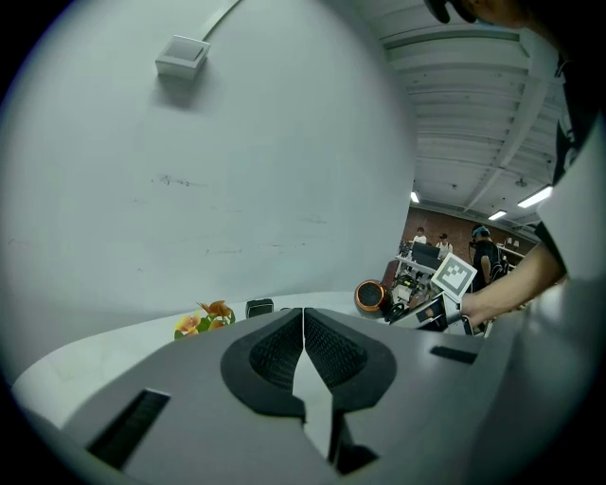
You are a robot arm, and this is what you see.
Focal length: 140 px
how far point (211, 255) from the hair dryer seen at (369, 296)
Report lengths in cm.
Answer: 35.3 cm
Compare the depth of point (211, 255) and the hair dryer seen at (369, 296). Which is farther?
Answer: point (211, 255)
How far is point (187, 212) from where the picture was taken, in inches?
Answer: 9.6 in
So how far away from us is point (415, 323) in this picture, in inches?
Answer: 8.1 in
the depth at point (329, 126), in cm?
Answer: 40.9 cm
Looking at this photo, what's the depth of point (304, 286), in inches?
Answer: 21.6 in
